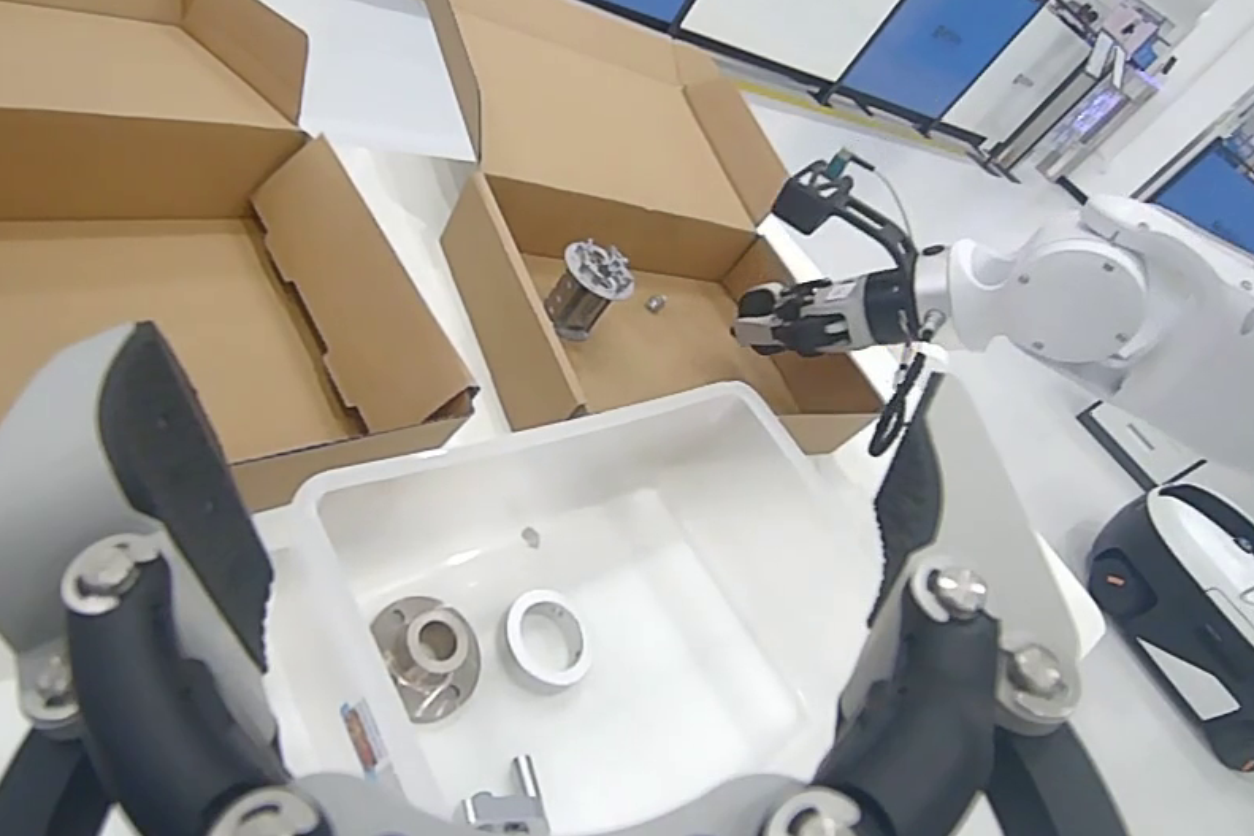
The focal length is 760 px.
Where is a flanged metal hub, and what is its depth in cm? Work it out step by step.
Position in the image: (422, 659)
Opposite edges: (406, 597), (457, 710)
Apparent span = √((457 − 406)² + (710 − 597)²) = 124 px
Actual span ≈ 5.6 cm
Depth = focal length × actual span ÷ apparent span = 760 × 5.6 ÷ 124 = 34.3 cm
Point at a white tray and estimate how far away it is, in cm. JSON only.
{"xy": [752, 459], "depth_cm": 45.5}
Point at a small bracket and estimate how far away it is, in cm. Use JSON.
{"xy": [506, 798], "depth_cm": 31.9}
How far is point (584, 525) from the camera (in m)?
0.466
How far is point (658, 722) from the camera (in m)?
0.400
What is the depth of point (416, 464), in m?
0.324
